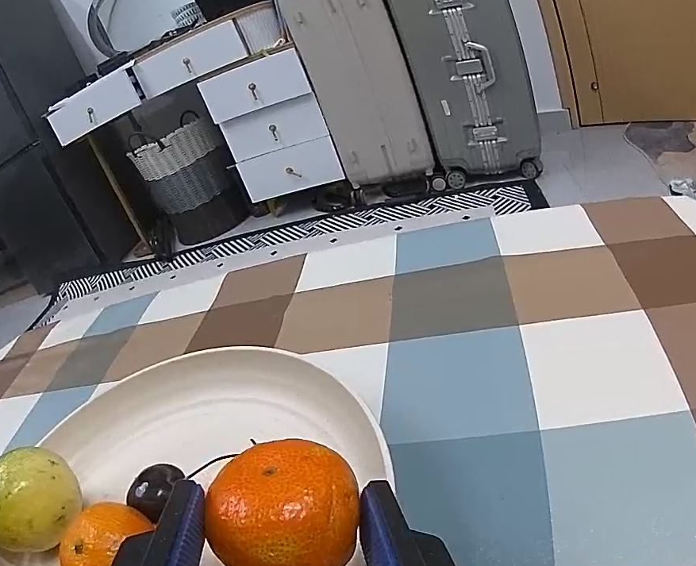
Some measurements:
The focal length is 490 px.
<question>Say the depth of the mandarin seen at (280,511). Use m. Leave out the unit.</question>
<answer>0.098</answer>
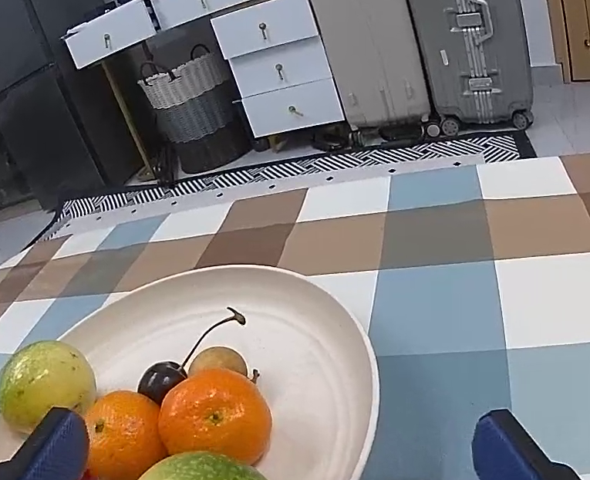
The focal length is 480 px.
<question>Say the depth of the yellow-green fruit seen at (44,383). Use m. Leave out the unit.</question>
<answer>0.191</answer>
